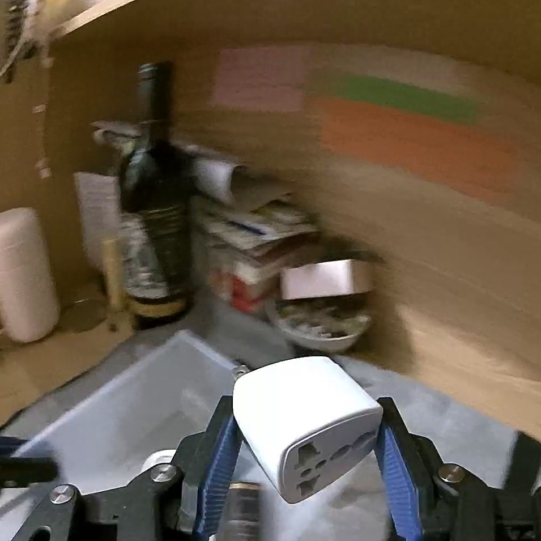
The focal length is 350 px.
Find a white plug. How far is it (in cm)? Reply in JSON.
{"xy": [308, 422], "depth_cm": 8.9}
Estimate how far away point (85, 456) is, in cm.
20.7
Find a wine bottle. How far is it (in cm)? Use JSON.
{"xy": [154, 177], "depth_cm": 26.3}
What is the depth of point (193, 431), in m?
0.275
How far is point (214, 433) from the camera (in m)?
0.093
